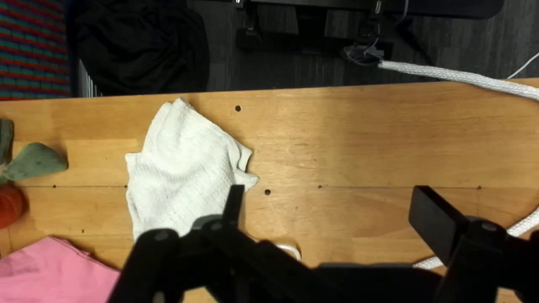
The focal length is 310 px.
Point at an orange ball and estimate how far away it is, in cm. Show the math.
Location: (10, 195)
Endpoints: (11, 186), (11, 223)
Size in pixels = 223 - 186 = 37 px
Actual size ≈ 6.0 cm
Depth = focal length · actual size / size in pixels = 310 · 6.0 / 37 = 50.3 cm
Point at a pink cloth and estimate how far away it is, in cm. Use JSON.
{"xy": [51, 274], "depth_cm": 49.0}
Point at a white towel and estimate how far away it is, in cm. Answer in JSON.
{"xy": [188, 165], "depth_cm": 43.2}
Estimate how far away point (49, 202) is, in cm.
51.6
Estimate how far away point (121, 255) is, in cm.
50.8
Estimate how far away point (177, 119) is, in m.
0.421
